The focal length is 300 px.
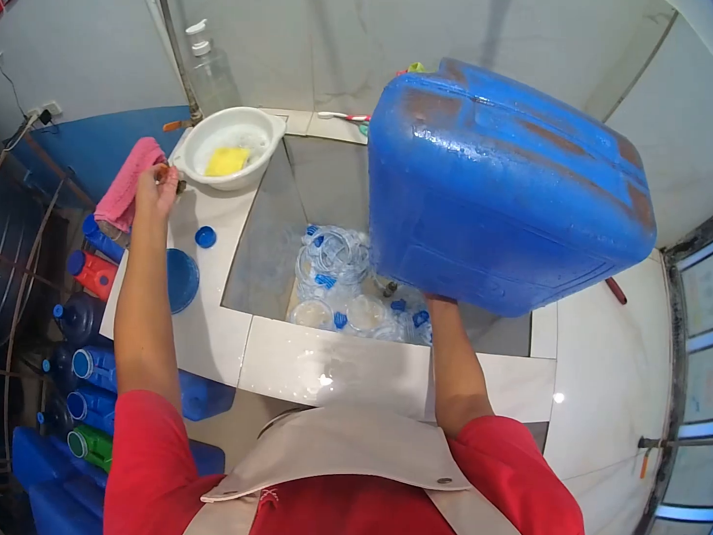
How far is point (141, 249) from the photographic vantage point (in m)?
0.308

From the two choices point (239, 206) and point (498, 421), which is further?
point (239, 206)

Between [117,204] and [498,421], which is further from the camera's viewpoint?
[117,204]

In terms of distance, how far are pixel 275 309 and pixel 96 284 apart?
83.6 cm

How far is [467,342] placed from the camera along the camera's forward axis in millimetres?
436

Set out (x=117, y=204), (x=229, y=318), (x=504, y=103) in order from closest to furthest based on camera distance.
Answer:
(x=504, y=103) → (x=117, y=204) → (x=229, y=318)

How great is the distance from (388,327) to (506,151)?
0.730 m

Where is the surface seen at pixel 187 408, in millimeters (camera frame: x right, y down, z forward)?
(-571, 485, 826)

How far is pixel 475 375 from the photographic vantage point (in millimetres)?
393

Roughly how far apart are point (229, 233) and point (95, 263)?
95.1cm

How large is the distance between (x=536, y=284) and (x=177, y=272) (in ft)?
1.849

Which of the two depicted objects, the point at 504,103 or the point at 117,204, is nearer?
the point at 504,103

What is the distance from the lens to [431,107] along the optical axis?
0.217 metres

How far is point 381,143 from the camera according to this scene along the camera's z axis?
0.763 ft

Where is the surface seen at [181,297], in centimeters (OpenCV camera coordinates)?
(-30.3, 5.3, 45.8)

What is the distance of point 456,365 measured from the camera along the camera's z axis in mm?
409

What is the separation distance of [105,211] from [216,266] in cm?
23.1

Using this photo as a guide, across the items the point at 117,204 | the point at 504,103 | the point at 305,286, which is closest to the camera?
the point at 504,103

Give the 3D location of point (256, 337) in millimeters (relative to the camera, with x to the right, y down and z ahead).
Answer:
(-167, 119, 474)

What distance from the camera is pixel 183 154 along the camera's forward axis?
0.496 metres

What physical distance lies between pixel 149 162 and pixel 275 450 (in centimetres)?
47.9

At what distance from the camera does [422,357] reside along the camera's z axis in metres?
0.502

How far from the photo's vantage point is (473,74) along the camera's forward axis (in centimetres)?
23.1
